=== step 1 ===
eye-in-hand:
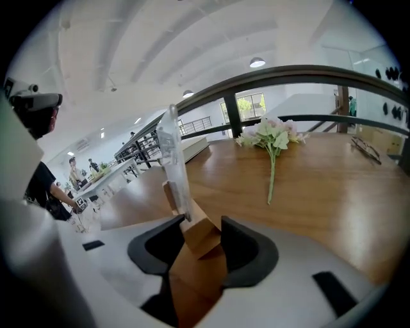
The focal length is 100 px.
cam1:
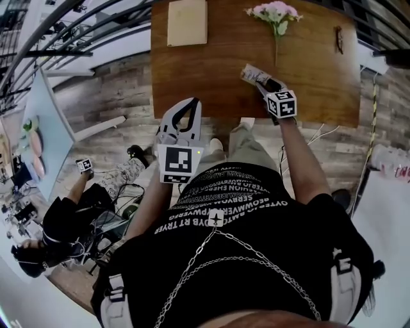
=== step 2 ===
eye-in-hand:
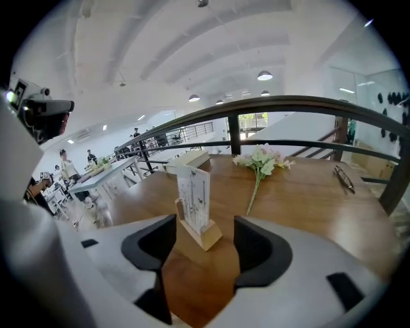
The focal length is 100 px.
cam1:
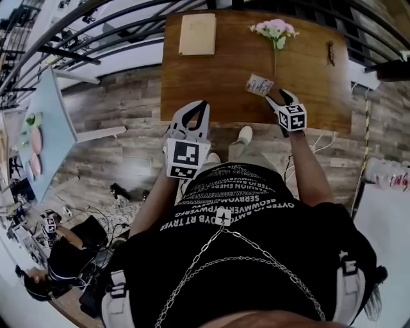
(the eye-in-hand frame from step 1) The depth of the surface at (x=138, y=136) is 1049 mm.
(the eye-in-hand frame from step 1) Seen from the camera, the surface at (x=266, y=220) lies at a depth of 100 mm.
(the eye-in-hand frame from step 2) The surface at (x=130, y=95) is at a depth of 2905 mm.
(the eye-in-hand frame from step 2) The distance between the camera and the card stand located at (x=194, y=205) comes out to 159 mm.
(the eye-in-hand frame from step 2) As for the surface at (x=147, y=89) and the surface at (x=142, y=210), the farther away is the surface at (x=147, y=89).
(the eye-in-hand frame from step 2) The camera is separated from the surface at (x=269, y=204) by 196 mm.
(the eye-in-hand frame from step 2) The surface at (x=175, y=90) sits 4193 mm from the camera.
